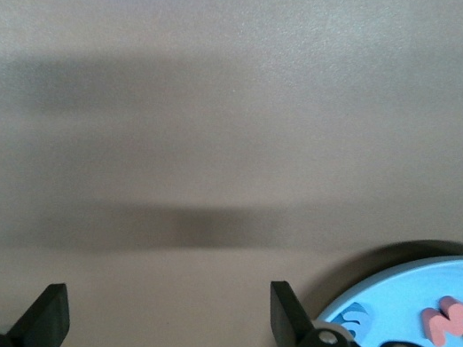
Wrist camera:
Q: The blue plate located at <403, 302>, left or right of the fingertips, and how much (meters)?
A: 0.151 m to the right.
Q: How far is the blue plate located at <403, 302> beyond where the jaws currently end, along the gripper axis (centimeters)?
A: 5.6 cm.
